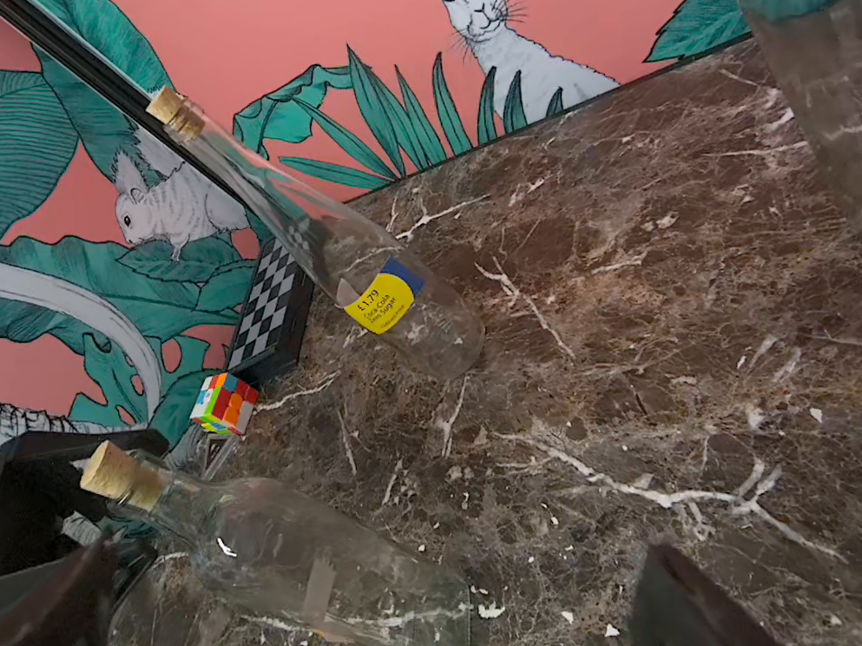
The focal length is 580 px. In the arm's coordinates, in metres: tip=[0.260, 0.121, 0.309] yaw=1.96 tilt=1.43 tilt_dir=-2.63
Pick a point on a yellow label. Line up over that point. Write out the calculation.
Yellow label: pixel (378, 308)
Spot straight below the gripper: below the picture
Offset right in the picture ≈ -0.152 m
Offset up in the picture ≈ 0.301 m
Picture right, in the arm's axes = (cos(yaw), sin(yaw)) = (cos(1.96), sin(1.96)) = (-0.379, 0.925)
Picture up, in the arm's axes = (-sin(yaw), cos(yaw)) = (-0.925, -0.379)
Move = offset right * picture right + offset up * picture up = -0.152 * (-0.379, 0.925) + 0.301 * (-0.925, -0.379) = (-0.221, -0.255) m
Target = tip + move = (0.260, 0.121) + (-0.221, -0.255) = (0.039, -0.134) m
Distance to move = sqrt((-0.221)^2 + (-0.255)^2) = 0.337 m
Lined up before the move (within 0.02 m)? 0.337 >= 0.02, so no
